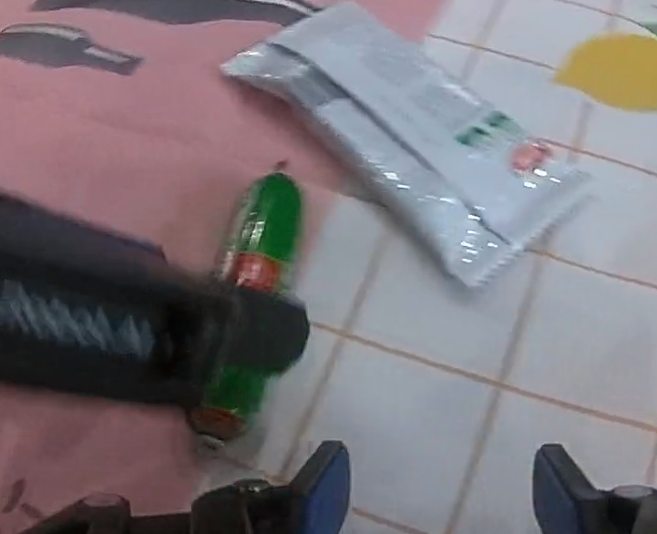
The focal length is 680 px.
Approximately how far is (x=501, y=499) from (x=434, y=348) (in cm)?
4.9

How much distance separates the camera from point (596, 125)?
238 mm

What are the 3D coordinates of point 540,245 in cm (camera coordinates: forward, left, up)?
(21.4, -6.8, 0.7)

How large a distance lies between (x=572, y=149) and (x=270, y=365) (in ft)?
0.480

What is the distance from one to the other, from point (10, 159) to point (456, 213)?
18.5 cm

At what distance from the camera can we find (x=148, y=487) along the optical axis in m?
0.189

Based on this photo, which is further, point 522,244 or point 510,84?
point 510,84

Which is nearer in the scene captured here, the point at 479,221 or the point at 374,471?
the point at 374,471

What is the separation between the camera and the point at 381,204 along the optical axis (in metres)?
0.229

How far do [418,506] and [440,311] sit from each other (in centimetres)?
6.0

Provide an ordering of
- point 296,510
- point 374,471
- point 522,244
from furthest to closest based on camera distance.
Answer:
1. point 522,244
2. point 374,471
3. point 296,510

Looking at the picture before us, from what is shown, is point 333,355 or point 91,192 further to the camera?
point 91,192

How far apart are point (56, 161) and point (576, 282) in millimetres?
202

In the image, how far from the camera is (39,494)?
0.191 meters

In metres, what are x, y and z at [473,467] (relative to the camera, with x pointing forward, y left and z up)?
(0.181, -0.039, -0.056)

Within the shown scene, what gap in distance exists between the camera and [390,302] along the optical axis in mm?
210

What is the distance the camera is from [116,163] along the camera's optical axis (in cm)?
25.4

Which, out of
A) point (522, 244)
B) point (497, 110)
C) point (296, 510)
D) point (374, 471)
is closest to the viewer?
point (296, 510)

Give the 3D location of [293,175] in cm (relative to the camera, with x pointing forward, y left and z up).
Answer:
(24.0, 1.3, 3.2)

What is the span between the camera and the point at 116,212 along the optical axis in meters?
0.241

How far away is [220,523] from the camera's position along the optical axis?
0.292ft

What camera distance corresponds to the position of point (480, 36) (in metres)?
0.269

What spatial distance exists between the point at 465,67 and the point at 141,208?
0.135 meters
